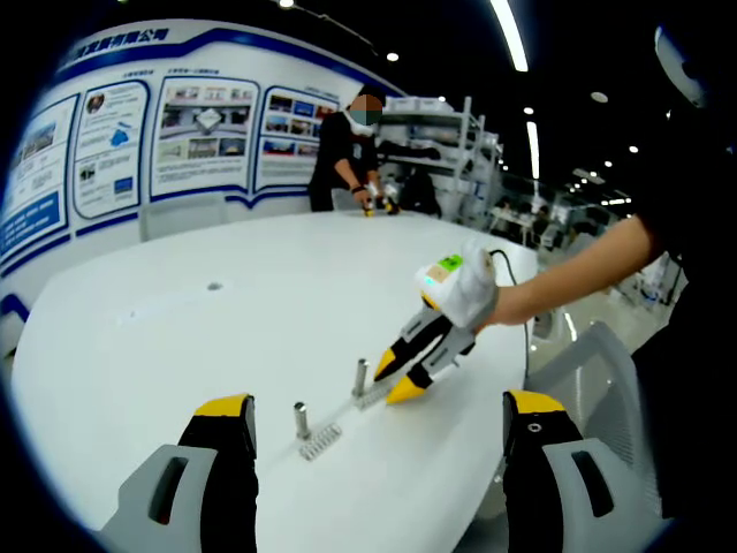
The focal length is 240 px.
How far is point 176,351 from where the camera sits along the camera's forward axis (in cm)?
27.2

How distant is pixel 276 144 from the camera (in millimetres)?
1963

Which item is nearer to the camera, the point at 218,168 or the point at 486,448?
the point at 486,448

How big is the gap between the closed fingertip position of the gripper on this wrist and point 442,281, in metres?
0.136

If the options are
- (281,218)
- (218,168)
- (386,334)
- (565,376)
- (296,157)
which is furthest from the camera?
(296,157)

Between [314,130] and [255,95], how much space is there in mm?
823

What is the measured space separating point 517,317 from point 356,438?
22.8 centimetres

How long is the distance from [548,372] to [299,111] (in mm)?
2719

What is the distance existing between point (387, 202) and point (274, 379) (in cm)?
144.4

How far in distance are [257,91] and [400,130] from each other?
2.213m

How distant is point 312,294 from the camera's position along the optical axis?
0.503m

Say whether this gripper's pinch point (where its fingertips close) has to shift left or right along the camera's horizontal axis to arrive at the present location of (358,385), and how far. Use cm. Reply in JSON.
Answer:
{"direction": "left", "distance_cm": 2.3}

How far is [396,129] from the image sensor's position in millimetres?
3054

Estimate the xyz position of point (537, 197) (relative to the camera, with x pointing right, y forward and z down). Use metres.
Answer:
(3.209, 3.828, -1.672)

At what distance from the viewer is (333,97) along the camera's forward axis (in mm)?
2157

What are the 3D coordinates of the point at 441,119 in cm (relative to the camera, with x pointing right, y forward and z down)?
(70.5, 208.3, -171.5)

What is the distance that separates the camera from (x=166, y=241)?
26.30 inches

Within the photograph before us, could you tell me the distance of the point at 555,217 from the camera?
3.723 m

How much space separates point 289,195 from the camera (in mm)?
2349

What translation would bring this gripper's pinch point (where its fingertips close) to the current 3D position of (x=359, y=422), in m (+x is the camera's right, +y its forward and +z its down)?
(-0.021, 0.134, 0.104)

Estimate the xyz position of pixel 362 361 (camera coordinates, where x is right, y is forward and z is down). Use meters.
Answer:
(-0.014, 0.269, 0.090)

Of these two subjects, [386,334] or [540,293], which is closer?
[540,293]

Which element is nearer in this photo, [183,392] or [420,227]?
[183,392]

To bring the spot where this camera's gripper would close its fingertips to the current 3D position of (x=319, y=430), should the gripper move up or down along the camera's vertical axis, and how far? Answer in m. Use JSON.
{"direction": "down", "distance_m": 0.106}

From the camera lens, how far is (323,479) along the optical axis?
0.176m

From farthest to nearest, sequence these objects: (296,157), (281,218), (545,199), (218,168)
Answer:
(545,199) > (296,157) > (218,168) > (281,218)

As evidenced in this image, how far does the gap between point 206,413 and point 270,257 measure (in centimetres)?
63.3
